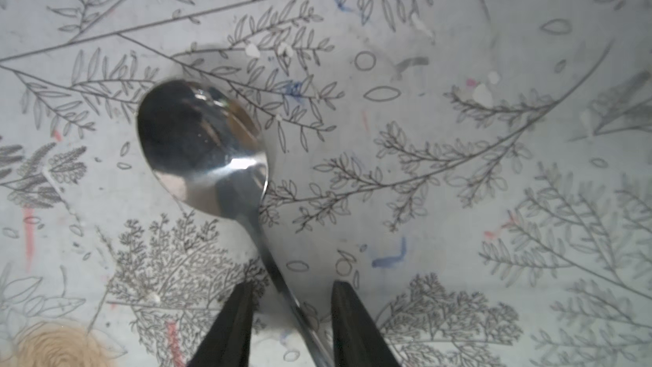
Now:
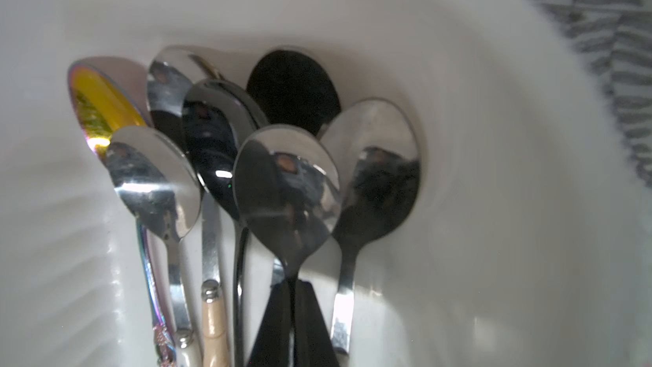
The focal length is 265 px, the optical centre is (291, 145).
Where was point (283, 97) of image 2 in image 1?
moved
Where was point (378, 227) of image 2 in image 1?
moved
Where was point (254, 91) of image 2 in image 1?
moved
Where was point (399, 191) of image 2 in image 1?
moved
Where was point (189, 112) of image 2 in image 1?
moved
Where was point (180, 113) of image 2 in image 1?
moved
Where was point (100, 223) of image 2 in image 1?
out of view
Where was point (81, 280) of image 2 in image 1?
out of view
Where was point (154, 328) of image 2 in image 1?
out of view
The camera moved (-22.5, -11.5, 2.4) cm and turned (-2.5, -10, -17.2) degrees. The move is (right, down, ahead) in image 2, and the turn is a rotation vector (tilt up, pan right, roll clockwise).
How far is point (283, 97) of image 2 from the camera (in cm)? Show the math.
Match in image 1: it moved, so can't triangulate
Depth by eye: about 9.2 cm
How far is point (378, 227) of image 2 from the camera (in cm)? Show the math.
Match in image 1: it moved, so can't triangulate
Depth by eye: about 8.9 cm
